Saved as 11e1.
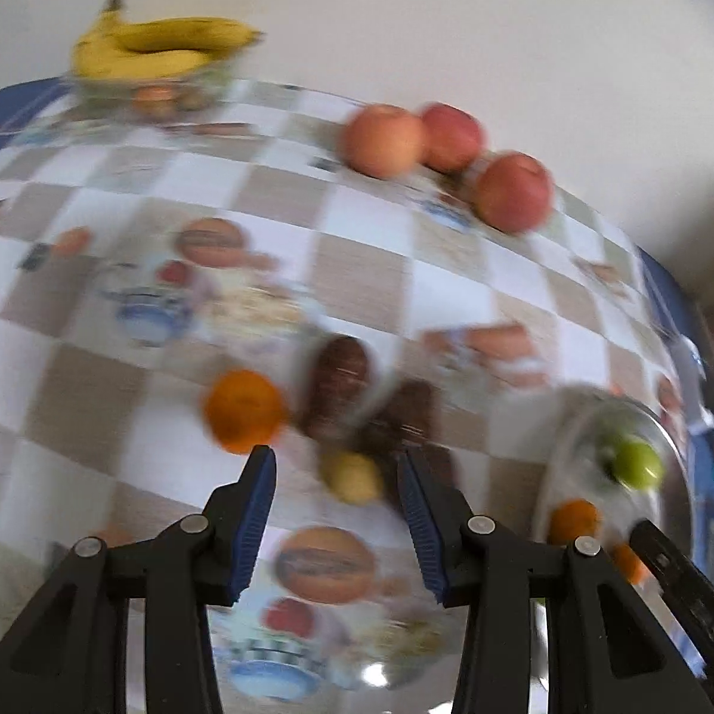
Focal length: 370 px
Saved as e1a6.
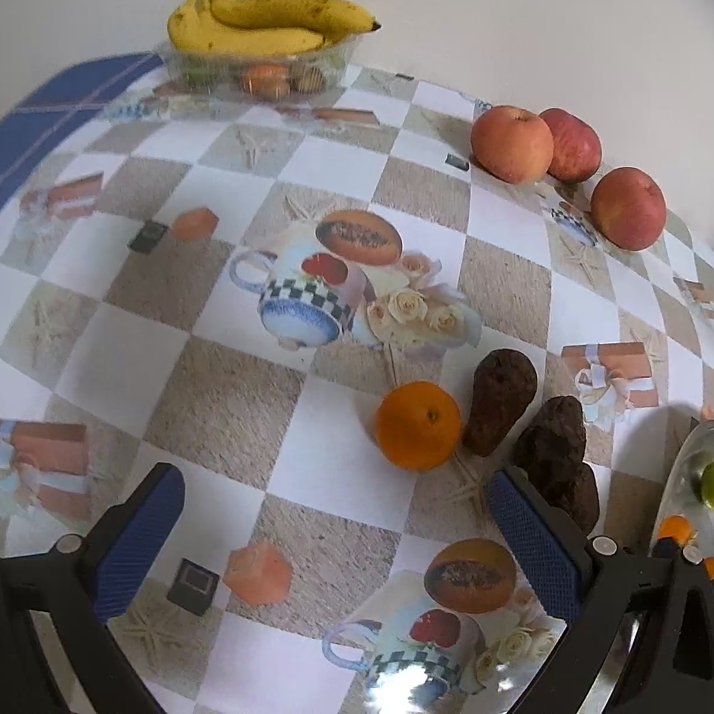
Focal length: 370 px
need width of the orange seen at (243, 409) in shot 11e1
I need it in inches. Best guess: 1.4 in.
